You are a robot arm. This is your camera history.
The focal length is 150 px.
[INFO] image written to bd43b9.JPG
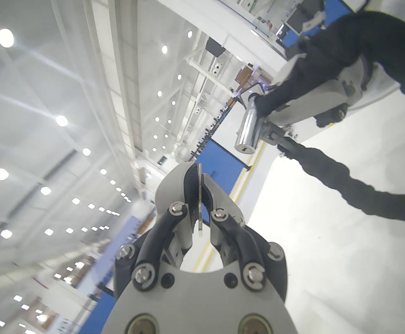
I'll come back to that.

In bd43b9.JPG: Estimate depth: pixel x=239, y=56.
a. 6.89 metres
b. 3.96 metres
b.

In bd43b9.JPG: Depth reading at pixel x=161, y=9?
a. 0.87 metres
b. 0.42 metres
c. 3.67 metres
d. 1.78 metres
c.

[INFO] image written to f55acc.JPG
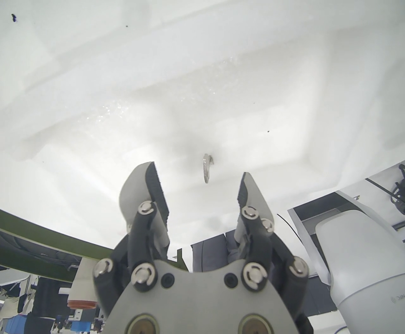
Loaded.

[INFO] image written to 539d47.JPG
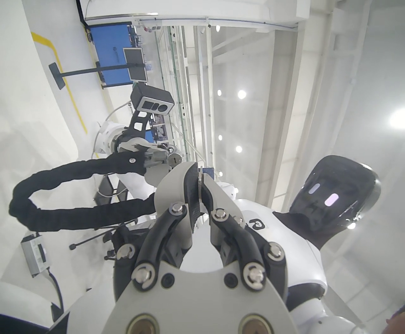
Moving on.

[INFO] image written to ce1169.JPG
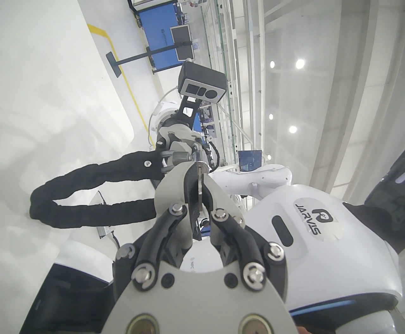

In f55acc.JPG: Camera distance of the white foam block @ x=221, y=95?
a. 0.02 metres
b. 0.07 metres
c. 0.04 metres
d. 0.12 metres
d.

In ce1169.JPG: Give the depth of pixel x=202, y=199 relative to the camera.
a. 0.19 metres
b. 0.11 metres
b.

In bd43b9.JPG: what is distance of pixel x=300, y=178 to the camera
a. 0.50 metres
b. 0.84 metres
a.

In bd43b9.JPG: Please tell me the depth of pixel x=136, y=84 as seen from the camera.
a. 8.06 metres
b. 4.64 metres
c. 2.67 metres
b.

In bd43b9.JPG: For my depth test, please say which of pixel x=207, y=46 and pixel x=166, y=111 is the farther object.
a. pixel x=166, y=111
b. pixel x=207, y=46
a.

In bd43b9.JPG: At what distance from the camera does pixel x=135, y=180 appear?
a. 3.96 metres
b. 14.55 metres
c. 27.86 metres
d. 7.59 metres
d.

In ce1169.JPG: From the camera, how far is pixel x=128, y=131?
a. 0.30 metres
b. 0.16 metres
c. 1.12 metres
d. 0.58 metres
d.

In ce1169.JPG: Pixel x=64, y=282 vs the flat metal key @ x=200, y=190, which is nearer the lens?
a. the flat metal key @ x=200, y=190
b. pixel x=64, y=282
a.

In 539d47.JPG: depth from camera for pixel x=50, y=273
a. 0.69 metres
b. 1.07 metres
b.

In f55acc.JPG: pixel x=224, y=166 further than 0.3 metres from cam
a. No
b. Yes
a.

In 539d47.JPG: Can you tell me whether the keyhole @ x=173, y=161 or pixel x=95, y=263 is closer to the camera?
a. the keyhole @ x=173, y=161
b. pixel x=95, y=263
a.

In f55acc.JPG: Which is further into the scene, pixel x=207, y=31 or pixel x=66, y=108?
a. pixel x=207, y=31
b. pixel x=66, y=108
b.

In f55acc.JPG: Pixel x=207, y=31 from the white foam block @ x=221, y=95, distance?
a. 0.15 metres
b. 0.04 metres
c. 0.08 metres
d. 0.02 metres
b.

